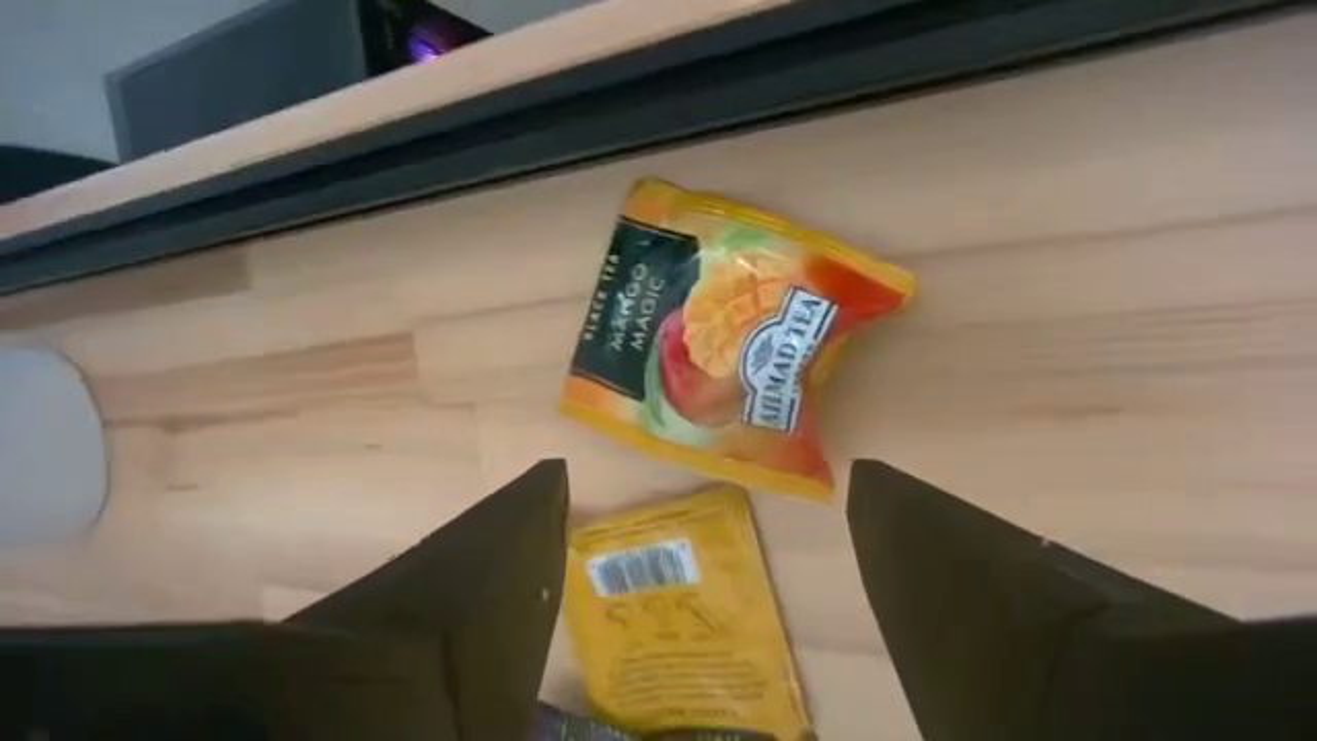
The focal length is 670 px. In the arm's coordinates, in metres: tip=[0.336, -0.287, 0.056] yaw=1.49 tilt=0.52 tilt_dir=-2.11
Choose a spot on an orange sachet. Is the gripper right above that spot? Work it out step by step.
Orange sachet: at (725, 338)
Spot straight below the gripper: (795, 431)
Gap right in the picture: about -0.018 m
Gap up in the picture: about 0.021 m
Picture right, in the arm's axes = (cos(yaw), sin(yaw)) = (cos(1.49), sin(1.49)) = (0.081, 0.997)
Picture up, in the arm's axes = (-sin(yaw), cos(yaw)) = (-0.997, 0.081)
Move = gap right * picture right + gap up * picture up = -0.018 * (0.081, 0.997) + 0.021 * (-0.997, 0.081) = (-0.022, -0.016) m
Goal = tip + move = (0.336, -0.287) + (-0.022, -0.016) = (0.314, -0.303) m
Distance to move = sqrt((-0.022)^2 + (-0.016)^2) = 0.027 m
Lined up (within 0.02 m)? 0.027 >= 0.02, so no
